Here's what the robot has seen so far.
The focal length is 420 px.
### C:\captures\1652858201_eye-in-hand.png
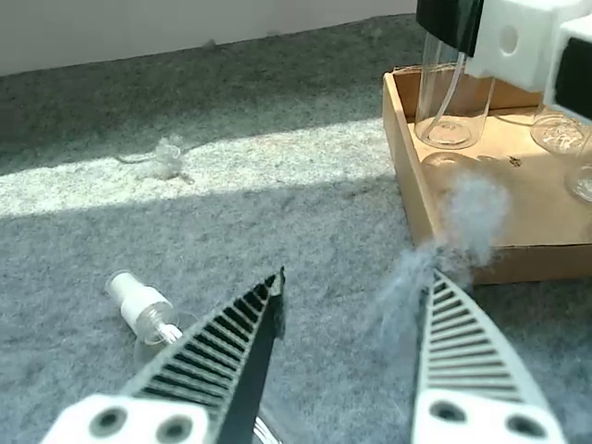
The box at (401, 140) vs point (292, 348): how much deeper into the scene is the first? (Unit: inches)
1.5 in
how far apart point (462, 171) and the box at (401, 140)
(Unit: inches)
2.3 in
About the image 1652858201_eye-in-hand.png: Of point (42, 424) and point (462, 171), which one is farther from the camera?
Point (462, 171)
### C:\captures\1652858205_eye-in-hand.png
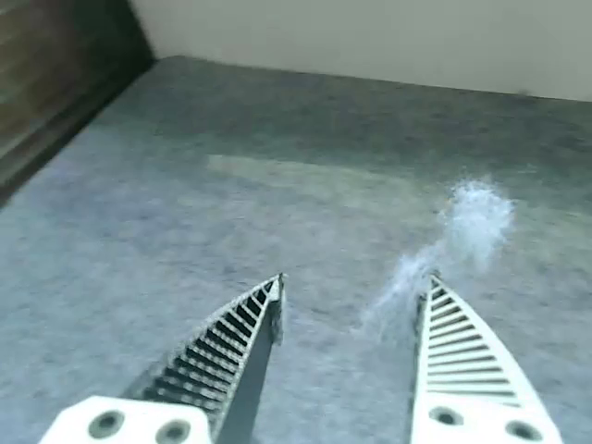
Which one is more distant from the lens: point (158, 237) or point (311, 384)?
Point (158, 237)
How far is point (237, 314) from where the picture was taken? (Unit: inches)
4.6 in
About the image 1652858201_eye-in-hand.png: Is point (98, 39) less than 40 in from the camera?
Yep
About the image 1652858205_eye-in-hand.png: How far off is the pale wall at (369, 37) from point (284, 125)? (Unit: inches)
5.0 in
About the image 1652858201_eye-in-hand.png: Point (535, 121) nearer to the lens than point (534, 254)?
Nope
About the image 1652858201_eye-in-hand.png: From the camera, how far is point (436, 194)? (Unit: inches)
10.9 in
